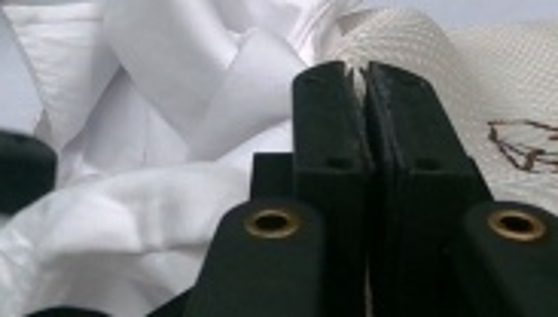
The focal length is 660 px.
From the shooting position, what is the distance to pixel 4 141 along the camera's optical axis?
0.174 metres

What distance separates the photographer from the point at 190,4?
6.77 inches

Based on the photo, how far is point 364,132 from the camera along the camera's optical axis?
0.308ft

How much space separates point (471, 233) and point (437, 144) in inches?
0.65

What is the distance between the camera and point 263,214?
7.6 centimetres

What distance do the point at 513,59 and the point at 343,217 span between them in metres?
0.226

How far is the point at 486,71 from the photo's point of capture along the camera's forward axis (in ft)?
0.905

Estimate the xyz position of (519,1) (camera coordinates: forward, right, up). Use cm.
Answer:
(33.1, 12.4, 8.1)

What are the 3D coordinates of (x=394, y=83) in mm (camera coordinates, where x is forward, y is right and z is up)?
(103, 18, 12)

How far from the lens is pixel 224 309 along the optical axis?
0.202ft

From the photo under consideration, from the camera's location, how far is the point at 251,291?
0.064 meters

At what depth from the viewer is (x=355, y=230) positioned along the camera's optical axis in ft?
0.269

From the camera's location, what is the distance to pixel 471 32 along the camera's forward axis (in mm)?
300

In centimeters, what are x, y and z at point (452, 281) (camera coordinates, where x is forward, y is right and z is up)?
(8.0, 2.1, -1.4)
